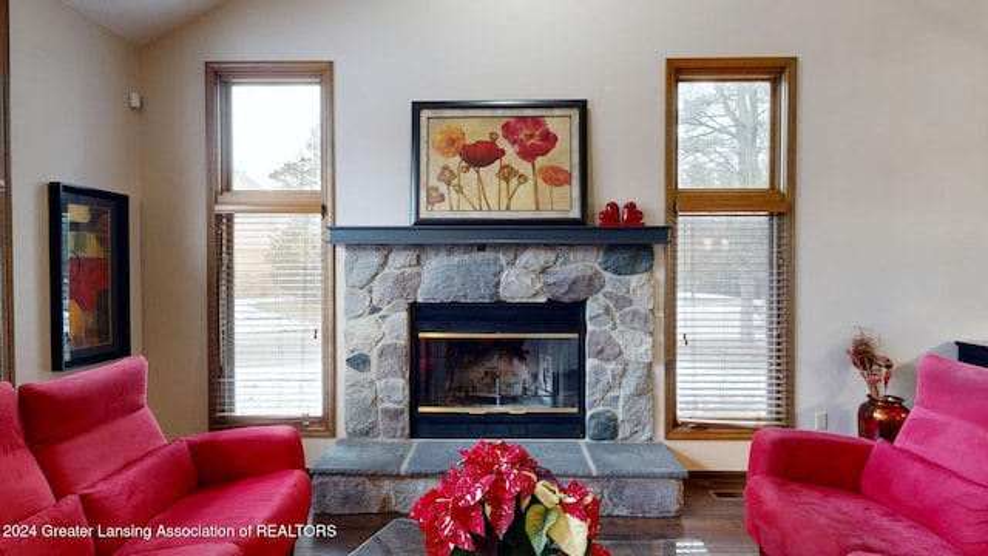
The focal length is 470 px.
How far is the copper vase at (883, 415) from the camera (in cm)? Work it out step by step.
Opposite edges: (857, 414), (909, 414)
True span ≈ 31.3 cm
Apparent span = 909 - 857 = 52 px
Distance = focal length × true span / apparent span = 470 × 31.3 / 52 = 282.9 cm
